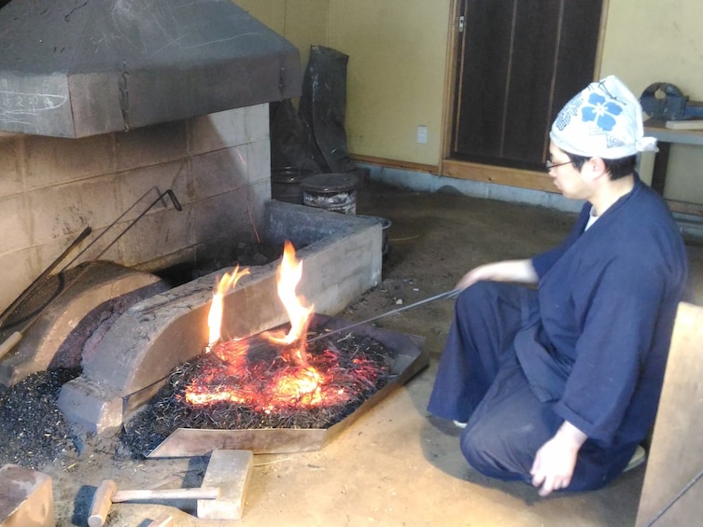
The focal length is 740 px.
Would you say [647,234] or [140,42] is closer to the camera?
[647,234]

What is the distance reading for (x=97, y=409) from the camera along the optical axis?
2591mm

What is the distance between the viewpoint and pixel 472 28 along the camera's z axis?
18.7ft

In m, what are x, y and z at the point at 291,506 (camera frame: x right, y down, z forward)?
(-0.19, 0.77, 2.34)

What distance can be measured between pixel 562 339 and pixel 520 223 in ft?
10.4

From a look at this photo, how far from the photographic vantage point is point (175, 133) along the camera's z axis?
11.7 feet

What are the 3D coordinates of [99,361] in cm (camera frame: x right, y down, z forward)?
(-93, 36, 268)

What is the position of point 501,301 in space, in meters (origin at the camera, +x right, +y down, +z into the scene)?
(0.53, 0.14, 2.65)

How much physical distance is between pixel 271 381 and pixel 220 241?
4.46 ft

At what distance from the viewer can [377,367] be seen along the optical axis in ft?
9.94

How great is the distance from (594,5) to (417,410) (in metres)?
3.60

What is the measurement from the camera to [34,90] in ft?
8.03

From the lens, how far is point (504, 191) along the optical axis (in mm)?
5901

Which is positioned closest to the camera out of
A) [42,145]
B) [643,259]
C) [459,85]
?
[643,259]

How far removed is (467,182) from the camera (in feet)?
19.9

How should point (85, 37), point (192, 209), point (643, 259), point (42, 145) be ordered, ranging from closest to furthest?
1. point (643, 259)
2. point (85, 37)
3. point (42, 145)
4. point (192, 209)

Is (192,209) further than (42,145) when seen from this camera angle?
Yes

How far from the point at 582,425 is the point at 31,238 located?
2.28 metres

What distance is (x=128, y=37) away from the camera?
8.69ft

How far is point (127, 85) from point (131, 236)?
1083mm

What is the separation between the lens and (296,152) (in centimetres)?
580

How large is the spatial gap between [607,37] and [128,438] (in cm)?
424

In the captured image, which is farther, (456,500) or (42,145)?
(42,145)
